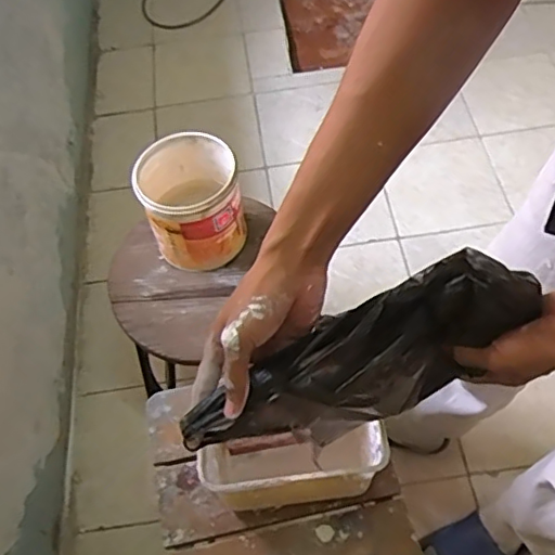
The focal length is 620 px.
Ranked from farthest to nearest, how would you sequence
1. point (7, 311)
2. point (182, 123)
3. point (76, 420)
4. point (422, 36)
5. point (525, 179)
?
point (182, 123), point (525, 179), point (76, 420), point (7, 311), point (422, 36)

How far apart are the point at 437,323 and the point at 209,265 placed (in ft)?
1.838

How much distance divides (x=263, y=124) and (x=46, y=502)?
112.6cm

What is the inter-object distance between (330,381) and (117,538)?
3.066 ft

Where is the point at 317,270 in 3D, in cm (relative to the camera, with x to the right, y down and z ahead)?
(3.0, -0.5, 47.5)

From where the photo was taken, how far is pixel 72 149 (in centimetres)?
167.0

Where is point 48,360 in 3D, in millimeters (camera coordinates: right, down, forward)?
(-478, 173, 1291)

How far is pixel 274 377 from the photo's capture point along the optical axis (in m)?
0.489

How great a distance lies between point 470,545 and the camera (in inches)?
44.80

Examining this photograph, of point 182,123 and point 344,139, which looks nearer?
point 344,139

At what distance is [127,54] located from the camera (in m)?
1.990

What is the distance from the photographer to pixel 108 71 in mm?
1943

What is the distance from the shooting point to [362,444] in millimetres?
745

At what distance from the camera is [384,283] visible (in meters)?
1.540

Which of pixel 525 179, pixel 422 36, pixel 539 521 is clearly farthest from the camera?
pixel 525 179

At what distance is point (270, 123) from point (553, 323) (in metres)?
1.402

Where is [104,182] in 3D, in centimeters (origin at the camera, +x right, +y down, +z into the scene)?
(-47.9, -26.3, 172.1)

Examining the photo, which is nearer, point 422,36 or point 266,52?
point 422,36

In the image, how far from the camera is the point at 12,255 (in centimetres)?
122.7

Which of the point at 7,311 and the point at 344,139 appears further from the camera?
the point at 7,311

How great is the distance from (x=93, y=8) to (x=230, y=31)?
1.576 feet

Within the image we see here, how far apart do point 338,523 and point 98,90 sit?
61.78 inches

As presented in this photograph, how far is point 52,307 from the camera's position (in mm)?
1364
